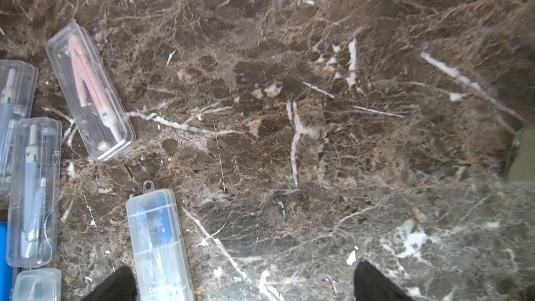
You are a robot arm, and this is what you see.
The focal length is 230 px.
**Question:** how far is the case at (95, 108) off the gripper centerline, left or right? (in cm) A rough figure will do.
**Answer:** left 15

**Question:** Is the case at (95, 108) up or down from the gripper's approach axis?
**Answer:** up

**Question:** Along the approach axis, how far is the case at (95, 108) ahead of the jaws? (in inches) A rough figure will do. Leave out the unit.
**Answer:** 6

